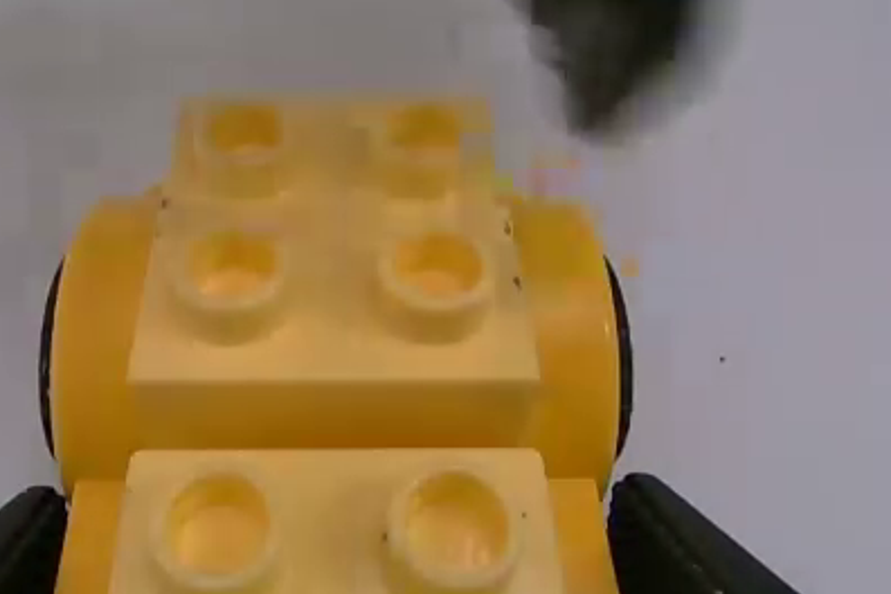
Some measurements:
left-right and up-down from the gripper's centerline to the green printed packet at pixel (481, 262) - not in the image
